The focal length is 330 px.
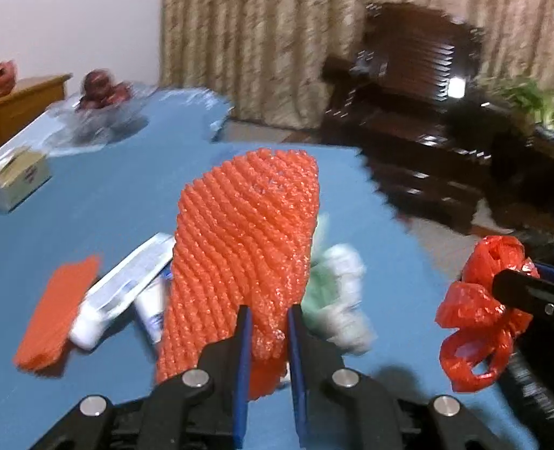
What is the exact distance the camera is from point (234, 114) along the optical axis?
2.390 m

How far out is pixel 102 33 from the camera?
1.662 metres

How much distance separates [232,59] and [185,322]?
2.392m

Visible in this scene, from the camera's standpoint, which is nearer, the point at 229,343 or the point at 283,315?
the point at 229,343

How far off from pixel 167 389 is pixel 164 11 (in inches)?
110.37

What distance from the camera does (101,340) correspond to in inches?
9.93

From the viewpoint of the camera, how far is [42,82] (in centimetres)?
107.7

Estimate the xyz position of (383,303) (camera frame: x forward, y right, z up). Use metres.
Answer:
(0.319, 0.109, -0.079)

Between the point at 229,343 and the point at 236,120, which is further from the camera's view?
the point at 236,120

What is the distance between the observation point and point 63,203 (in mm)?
428

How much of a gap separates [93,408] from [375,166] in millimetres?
1429

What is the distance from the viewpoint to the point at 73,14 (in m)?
1.383

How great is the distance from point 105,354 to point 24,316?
0.112 metres

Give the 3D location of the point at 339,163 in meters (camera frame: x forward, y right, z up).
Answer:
(0.574, 0.111, 0.110)

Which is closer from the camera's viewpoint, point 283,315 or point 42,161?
point 283,315

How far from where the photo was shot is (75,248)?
34.9 cm

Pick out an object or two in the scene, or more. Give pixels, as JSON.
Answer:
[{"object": "orange foam net", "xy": [245, 238]}]

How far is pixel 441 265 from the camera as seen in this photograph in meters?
1.153
